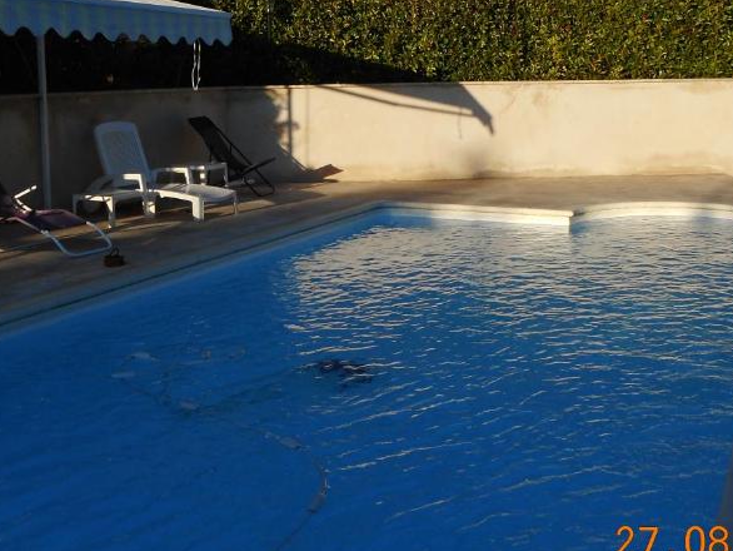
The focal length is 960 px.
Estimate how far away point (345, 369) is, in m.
6.098
